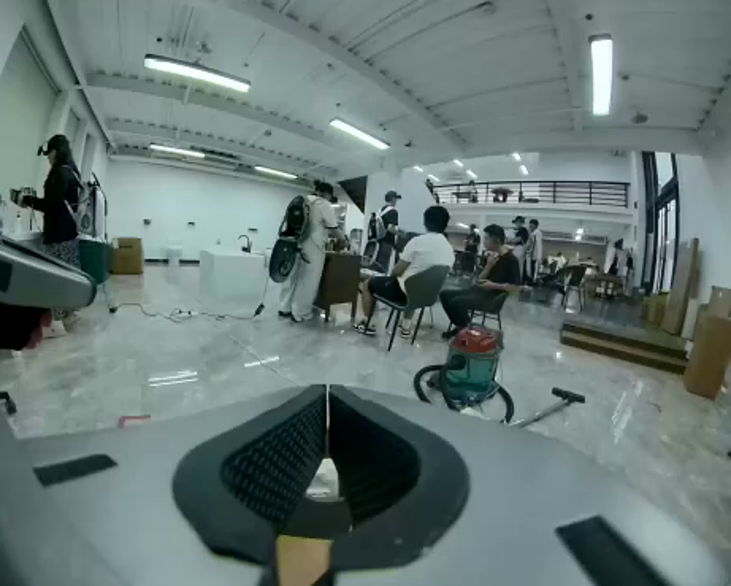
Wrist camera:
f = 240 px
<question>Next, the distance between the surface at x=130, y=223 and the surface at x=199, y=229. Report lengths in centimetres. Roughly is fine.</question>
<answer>168 cm</answer>
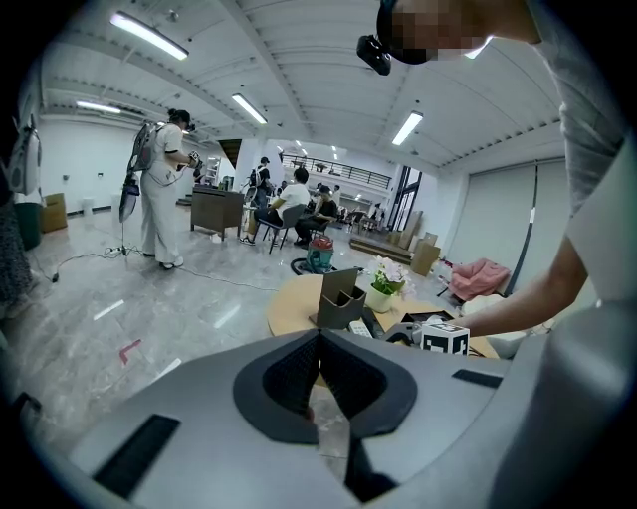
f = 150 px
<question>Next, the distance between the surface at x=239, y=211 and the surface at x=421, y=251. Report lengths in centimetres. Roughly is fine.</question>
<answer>376 cm</answer>
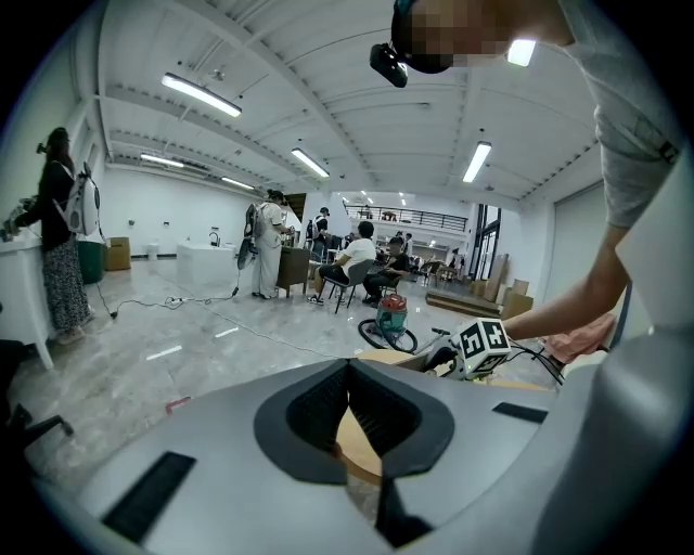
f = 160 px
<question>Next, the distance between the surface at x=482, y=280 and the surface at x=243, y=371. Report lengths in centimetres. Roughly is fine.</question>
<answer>536 cm</answer>
